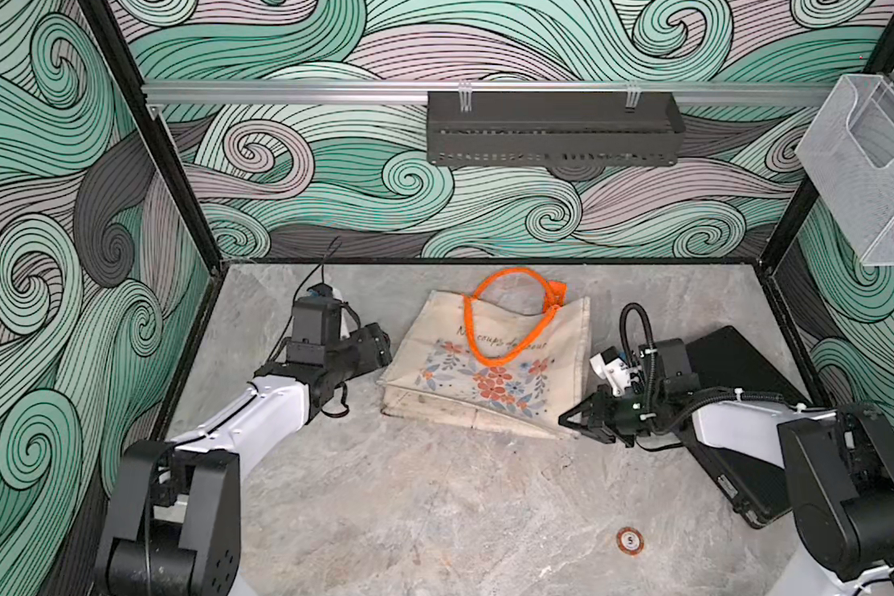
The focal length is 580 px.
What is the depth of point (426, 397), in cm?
97.0
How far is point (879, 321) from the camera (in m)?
0.960
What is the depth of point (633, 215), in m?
1.210
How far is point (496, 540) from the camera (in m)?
0.864
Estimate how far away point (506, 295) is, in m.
1.186
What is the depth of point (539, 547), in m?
0.861
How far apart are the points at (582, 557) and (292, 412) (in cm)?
48.7
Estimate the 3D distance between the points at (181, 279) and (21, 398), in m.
0.449
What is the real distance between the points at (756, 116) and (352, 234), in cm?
80.4
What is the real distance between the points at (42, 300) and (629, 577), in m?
0.895
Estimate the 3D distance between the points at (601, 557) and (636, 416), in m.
0.214
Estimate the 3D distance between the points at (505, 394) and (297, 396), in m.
0.429
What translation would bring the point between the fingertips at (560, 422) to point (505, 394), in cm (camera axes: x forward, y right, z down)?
4.9, -8.4, -3.6
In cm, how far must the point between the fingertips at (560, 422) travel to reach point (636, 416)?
14.3
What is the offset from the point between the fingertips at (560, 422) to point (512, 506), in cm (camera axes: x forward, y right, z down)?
-2.9, -7.8, 12.5
